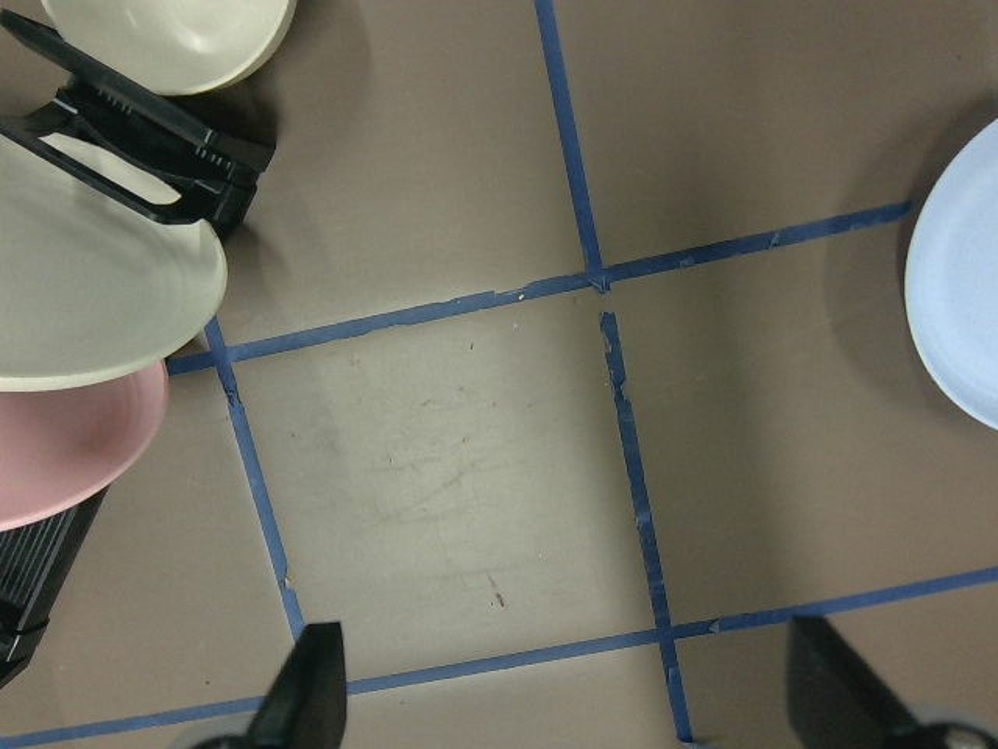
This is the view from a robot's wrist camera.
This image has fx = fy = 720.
Query: Would a move to the left bring the gripper in line with the round pink plate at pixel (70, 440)? (Y/N)
Result: Y.
Query: Ignoring left-right and up-down, how far ahead of the fingers along the approach axis is the round pink plate, in inches? No need to be exact.
Result: 8 in.
